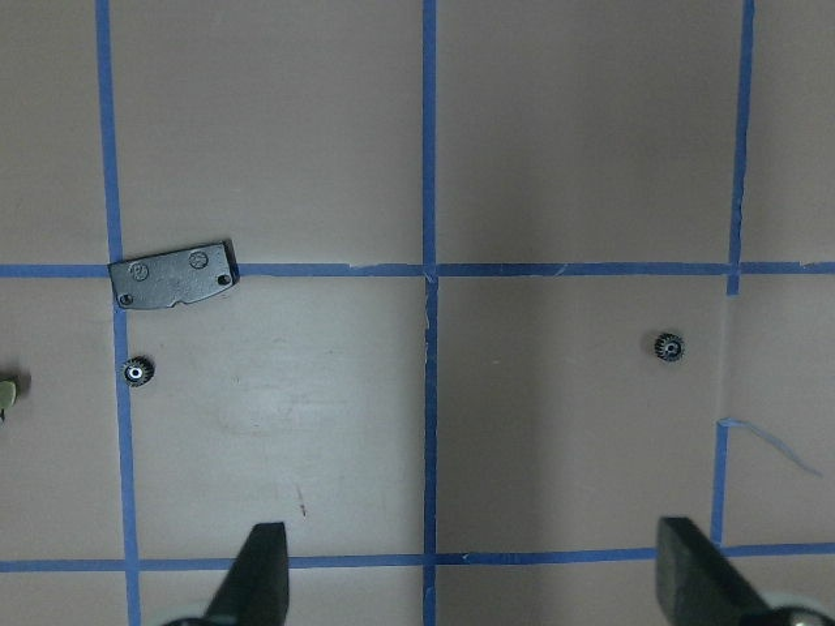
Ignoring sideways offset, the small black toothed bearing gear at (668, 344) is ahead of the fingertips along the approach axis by 324mm.
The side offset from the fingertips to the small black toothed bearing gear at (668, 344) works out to 182mm right.
